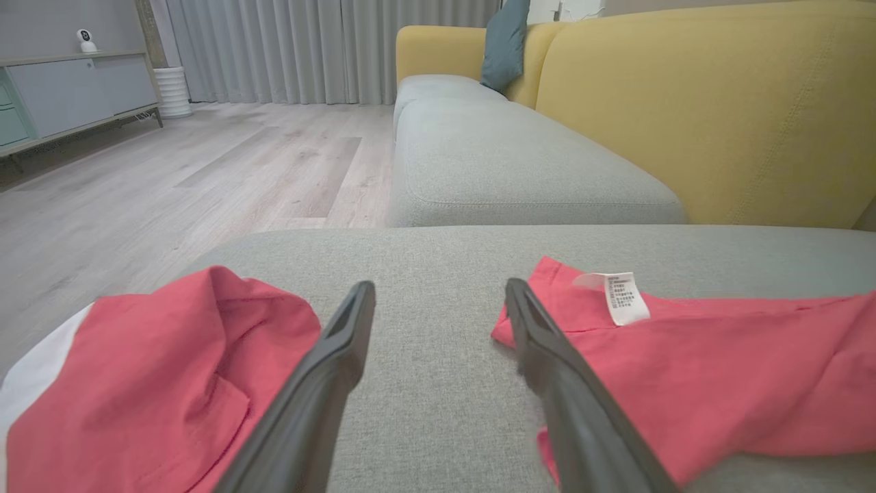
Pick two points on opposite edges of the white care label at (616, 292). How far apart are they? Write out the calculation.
Real size ≈ 2.7 cm
Edges: (607, 303), (633, 275)
Size in the image = √((633 - 607)² + (303 - 275)²) = 38 px
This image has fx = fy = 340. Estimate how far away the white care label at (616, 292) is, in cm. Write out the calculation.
Distance = focal length × real size / size in the image = 340 × 2.7 / 38 = 24.2 cm
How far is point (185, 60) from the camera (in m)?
3.065
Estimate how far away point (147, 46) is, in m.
2.412
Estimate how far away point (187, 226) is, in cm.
113.5
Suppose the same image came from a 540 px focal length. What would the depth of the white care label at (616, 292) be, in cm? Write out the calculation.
Distance = focal length × real size / size in the image = 540 × 2.7 / 38 = 38.4 cm
